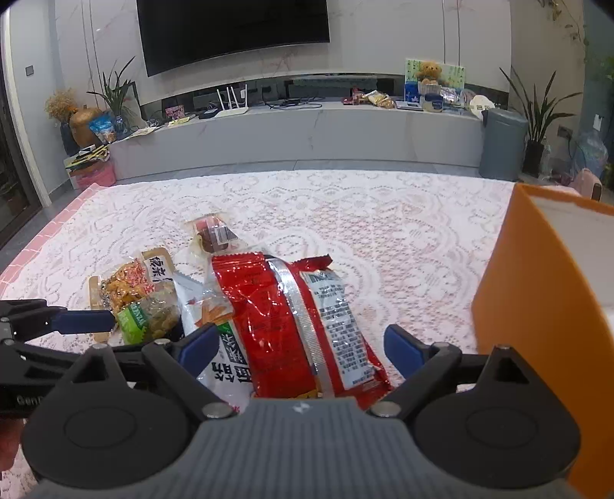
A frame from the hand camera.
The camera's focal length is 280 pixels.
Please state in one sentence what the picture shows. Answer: The picture shows a robotic gripper in front of several packaged items on a lace-patterned tablecloth, with a television and a long console in the background.
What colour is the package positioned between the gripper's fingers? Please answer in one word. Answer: Red
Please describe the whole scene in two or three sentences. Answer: A black gripper with blue-tipped fingers faces a group of shiny packages on a table covered with a white and pink lace-patterned cloth, and an orange-brown container with a pale interior stands on the right. Behind the table, a long white console holds a white router, a teddy bear and various small items beneath a wall-mounted television. Potted plants with long, narrow leaves appear on both sides of the room.
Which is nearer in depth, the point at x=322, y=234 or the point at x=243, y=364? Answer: the point at x=243, y=364
